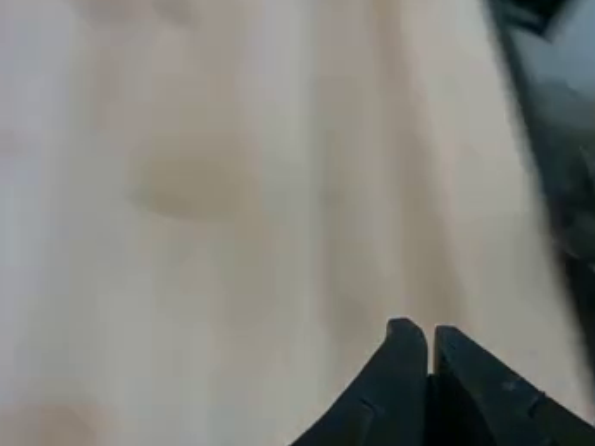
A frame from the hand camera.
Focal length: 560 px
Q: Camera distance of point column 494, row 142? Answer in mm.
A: About 350mm.
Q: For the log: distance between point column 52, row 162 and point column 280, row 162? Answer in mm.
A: About 110mm.
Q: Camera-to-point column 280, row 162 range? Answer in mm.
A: About 311mm.
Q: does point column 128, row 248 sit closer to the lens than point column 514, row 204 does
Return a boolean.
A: True
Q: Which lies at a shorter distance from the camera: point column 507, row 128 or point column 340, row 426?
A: Point column 340, row 426.
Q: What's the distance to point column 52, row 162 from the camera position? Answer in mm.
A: About 287mm.
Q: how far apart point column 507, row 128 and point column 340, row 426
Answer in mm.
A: About 335mm.
